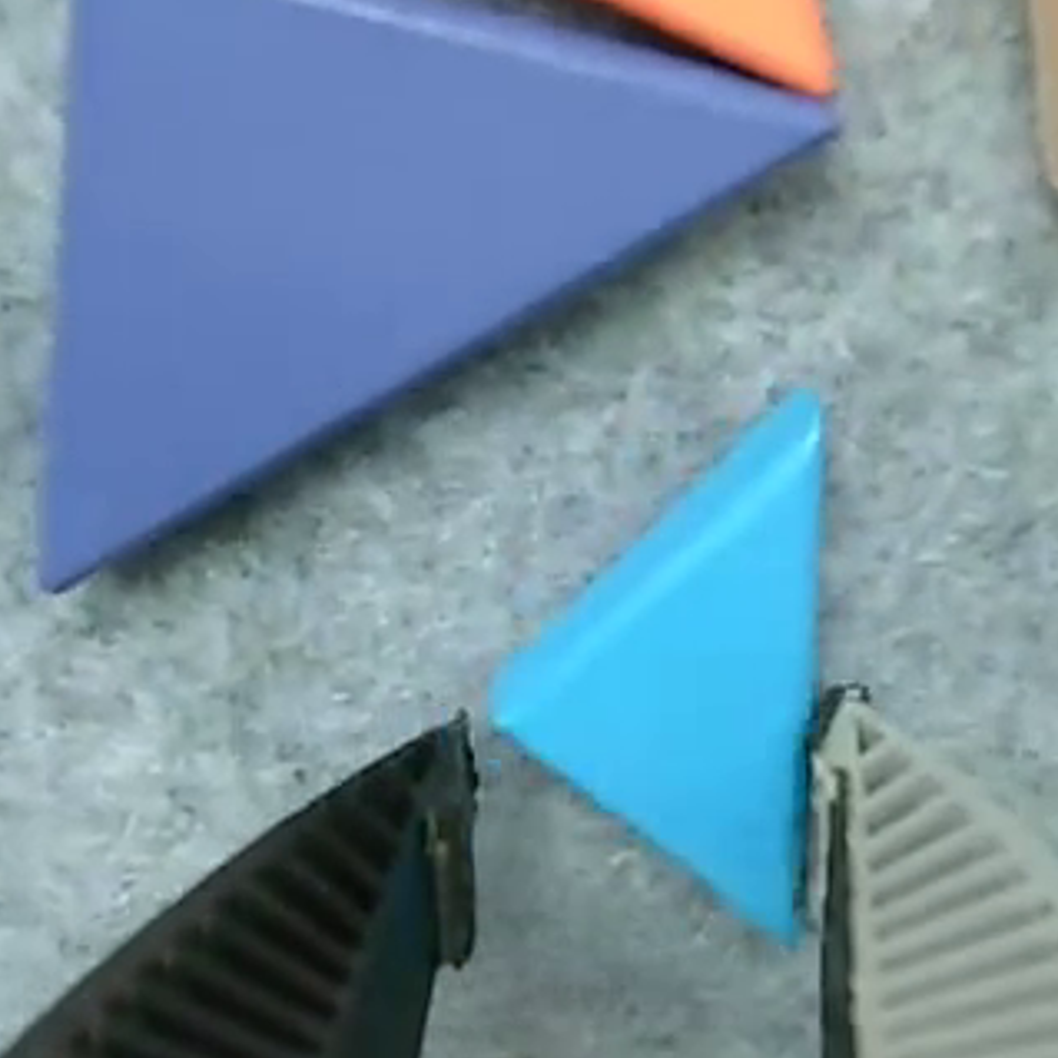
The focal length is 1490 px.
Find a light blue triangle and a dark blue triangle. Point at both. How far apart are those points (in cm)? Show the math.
Light blue triangle: at (668, 688), depth ≈ 11.3 cm
Dark blue triangle: at (336, 180), depth ≈ 9.5 cm
Gap across the image ≈ 4.1 cm
Depth gap = 11.3 - 9.5 = 1.8 cm
Straight-line distance = √(gap across the image² + depth gap²) = √(4.1² + 1.8²) = 4.5 cm
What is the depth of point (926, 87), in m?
0.10
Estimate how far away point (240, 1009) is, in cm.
9.4
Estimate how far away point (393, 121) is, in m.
0.09
